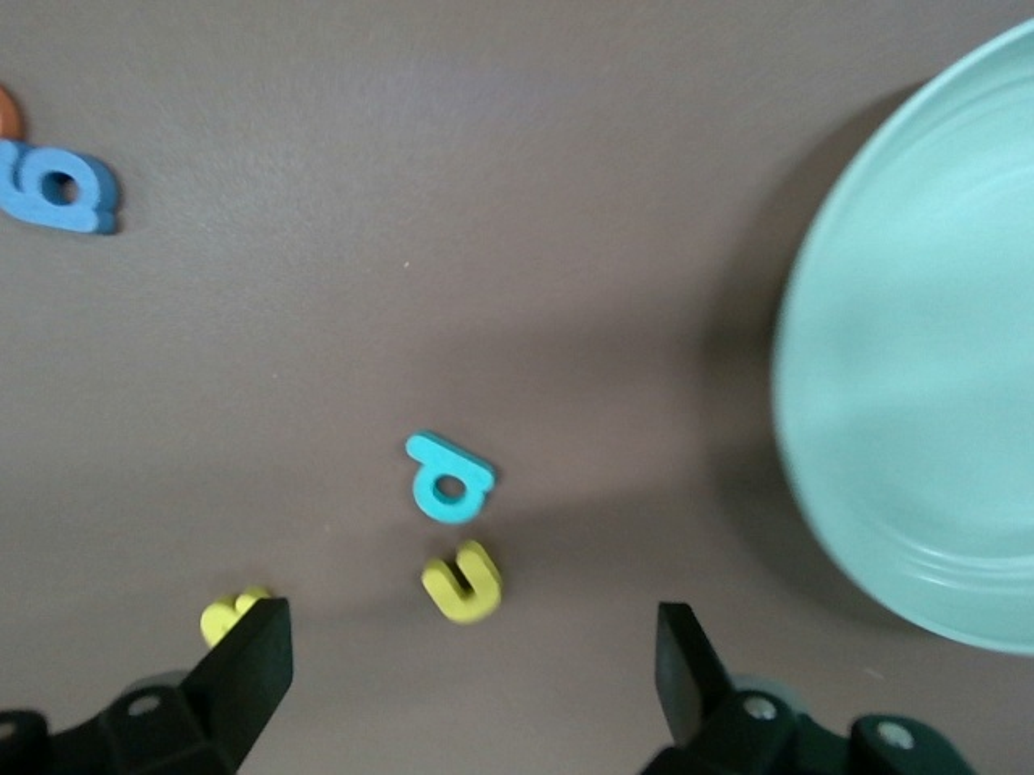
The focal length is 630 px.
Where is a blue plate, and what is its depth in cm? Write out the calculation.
Location: (902, 378)
Edge pixels: (903, 105), (903, 615)
Size in the image = 615 − 105 = 510 px
True size ≈ 15.8 cm
Depth = focal length × true size ÷ size in the image = 630 × 15.8 ÷ 510 = 19.5 cm
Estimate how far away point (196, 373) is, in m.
0.210
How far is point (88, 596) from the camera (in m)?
0.227
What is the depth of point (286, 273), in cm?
20.4
